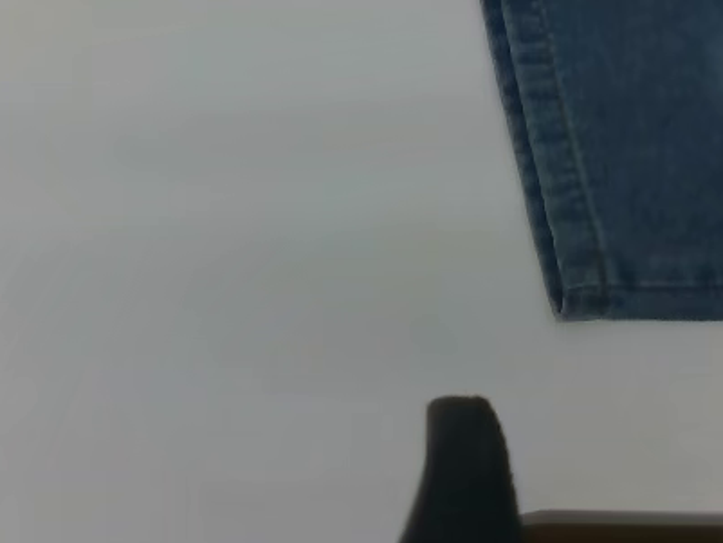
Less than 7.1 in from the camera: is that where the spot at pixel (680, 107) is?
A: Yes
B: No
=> B
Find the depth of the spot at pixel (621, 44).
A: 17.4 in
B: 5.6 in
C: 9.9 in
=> A
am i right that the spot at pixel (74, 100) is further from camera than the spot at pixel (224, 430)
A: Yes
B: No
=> A
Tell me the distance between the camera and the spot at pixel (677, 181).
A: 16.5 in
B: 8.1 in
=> A
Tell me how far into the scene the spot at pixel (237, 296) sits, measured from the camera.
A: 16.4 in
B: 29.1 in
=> A
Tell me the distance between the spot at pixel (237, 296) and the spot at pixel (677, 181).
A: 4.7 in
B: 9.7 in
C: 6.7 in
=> C
